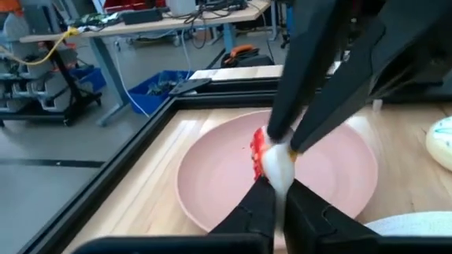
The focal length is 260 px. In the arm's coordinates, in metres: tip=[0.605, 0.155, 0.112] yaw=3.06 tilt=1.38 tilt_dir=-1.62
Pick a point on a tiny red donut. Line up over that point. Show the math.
Tiny red donut: pixel (258, 150)
Going straight down, the gripper lands at: (277, 188)
Offset right in the image ≈ -0.006 m
Offset up in the image ≈ 0.002 m
Image right, in the arm's axes = (cos(yaw), sin(yaw)) = (cos(3.06), sin(3.06)) = (-0.997, 0.082)
Image up, in the arm's axes = (-sin(yaw), cos(yaw)) = (-0.082, -0.997)
Move = offset right × image right + offset up × image up = -0.006 × (-0.997, 0.082) + 0.002 × (-0.082, -0.997) = (0.006, -0.002) m
New position = tip + move = (0.605, 0.155) + (0.006, -0.002) = (0.611, 0.153) m
Length of the move = √(0.006² + (-0.002)²) = 0.006 m
Lined up before the move (within 0.02 m)? 0.006 < 0.02, so yes
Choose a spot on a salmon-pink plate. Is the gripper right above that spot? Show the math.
Salmon-pink plate: pixel (213, 185)
Going straight down, the gripper lands at: (277, 188)
Offset right in the image ≈ -0.068 m
Offset up in the image ≈ 0.125 m
Image right, in the arm's axes = (cos(yaw), sin(yaw)) = (cos(3.06), sin(3.06)) = (-0.997, 0.082)
Image up, in the arm's axes = (-sin(yaw), cos(yaw)) = (-0.082, -0.997)
Move = offset right × image right + offset up × image up = -0.068 × (-0.997, 0.082) + 0.125 × (-0.082, -0.997) = (0.058, -0.130) m
New position = tip + move = (0.605, 0.155) + (0.058, -0.130) = (0.663, 0.025) m
Length of the move = √(0.058² + (-0.130)²) = 0.142 m
Lined up (within 0.02 m)? 0.142 ≥ 0.02, so no
